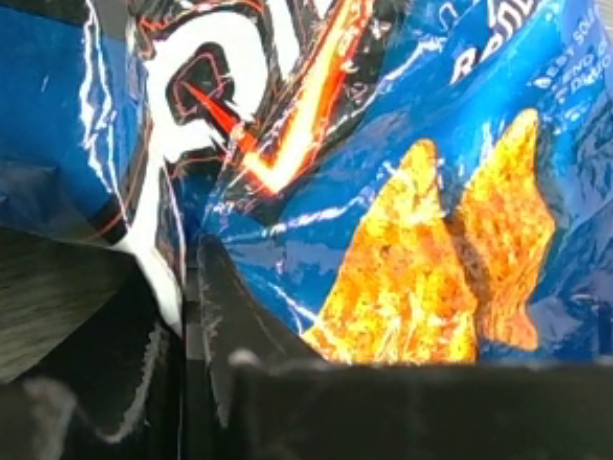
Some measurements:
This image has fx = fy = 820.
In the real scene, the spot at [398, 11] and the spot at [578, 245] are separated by 3.6 inches, point to point.
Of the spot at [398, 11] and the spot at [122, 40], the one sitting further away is the spot at [398, 11].
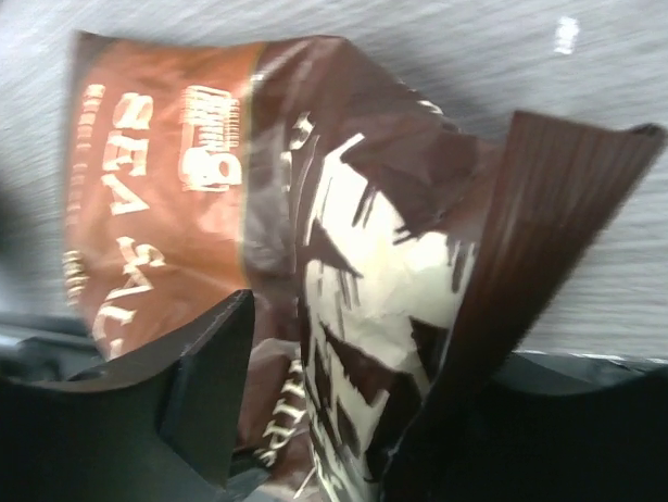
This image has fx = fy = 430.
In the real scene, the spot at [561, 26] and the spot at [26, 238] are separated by 14.6 inches, point to point.
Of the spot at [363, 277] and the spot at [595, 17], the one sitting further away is the spot at [595, 17].
